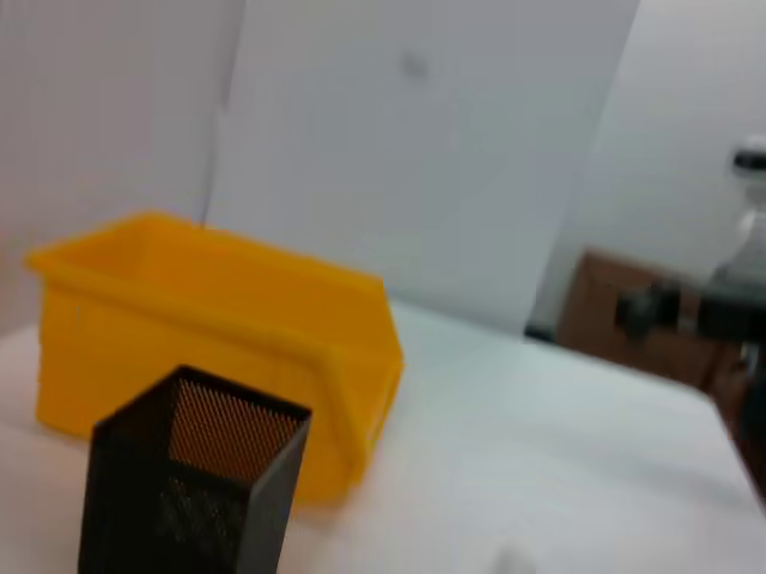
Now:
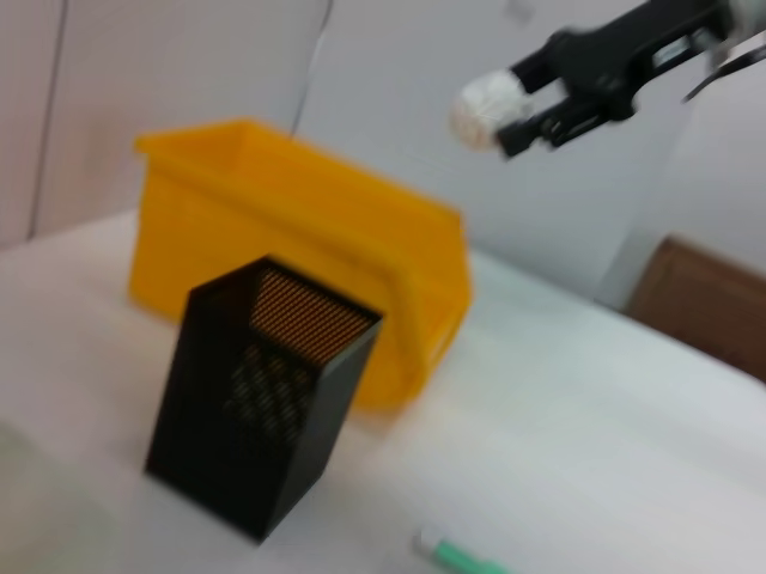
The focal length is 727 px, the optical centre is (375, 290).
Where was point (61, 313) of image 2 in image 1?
out of view
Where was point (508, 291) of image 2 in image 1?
[440, 341]
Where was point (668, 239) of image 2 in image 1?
[587, 253]
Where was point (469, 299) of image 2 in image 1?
[401, 364]
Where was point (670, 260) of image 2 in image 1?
[591, 271]
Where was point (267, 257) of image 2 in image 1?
[180, 367]
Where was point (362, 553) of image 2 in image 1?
out of view
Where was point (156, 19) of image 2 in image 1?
[35, 125]
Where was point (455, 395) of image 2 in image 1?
[401, 466]
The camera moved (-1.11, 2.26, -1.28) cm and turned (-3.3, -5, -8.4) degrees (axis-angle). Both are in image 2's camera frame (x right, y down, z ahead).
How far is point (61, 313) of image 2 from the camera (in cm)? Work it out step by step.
Same point in image 1: out of view, so can't triangulate
Depth ≈ 45.8 cm
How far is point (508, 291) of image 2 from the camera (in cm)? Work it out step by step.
Same point in image 1: (440, 341)
Lens distortion: small
Corrected for the turn = (440, 341) rotated by (3.3, 5, 8.4) degrees = (499, 313)
Parallax in y = 313 - 291 = 22 px
Pixels from centre = 313 - 290 = 23 px
Depth = (focal length · move down - pixels from centre · move ahead) / parallax = (727 · 2.26 - 23 · (-1.28)) / 22 = (1643.02 - (-29.44)) / 22 = 1672.46 / 22 = 76.0 cm
